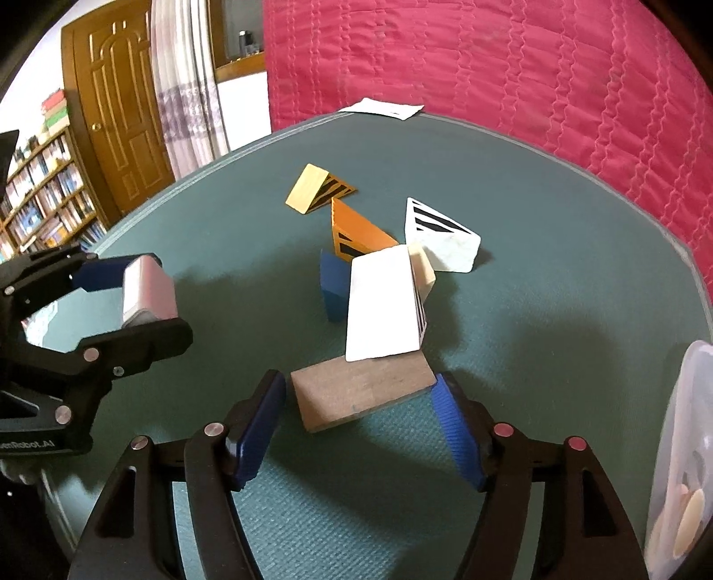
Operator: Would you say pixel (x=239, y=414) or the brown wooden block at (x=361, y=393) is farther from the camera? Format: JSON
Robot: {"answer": "brown wooden block at (x=361, y=393)"}
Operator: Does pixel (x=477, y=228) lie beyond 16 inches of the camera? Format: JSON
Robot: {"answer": false}
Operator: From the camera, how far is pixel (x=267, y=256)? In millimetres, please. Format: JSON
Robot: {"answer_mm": 184}
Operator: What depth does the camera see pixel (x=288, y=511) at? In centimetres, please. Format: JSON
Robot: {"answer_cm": 8.8}
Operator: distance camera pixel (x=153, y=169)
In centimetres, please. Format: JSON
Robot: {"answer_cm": 154.6}
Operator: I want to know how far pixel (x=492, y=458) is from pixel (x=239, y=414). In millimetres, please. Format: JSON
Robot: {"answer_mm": 80}
